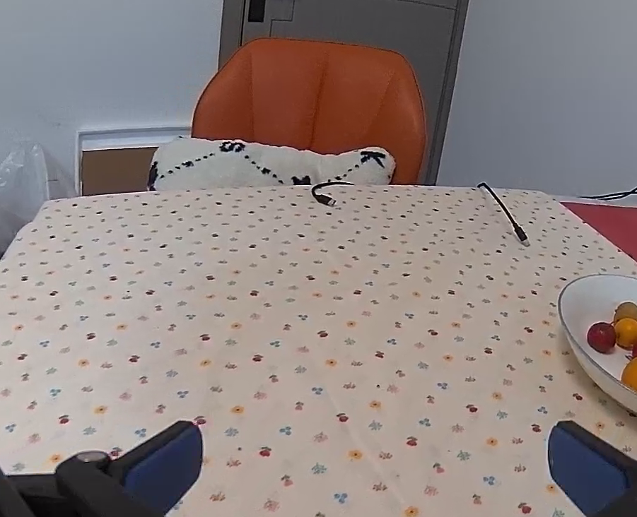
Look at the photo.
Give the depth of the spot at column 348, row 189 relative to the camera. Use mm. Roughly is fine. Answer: I'd say 690 mm.
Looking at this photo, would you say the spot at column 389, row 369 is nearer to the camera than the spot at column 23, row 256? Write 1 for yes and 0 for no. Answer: 1
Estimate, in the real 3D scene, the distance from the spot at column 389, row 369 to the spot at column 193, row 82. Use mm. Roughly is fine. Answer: Straight line: 1602 mm.
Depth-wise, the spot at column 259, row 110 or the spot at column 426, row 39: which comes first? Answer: Looks like the spot at column 259, row 110.
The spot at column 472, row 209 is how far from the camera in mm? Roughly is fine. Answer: It's about 668 mm away.
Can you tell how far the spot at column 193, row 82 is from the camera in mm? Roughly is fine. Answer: It's about 1726 mm away.
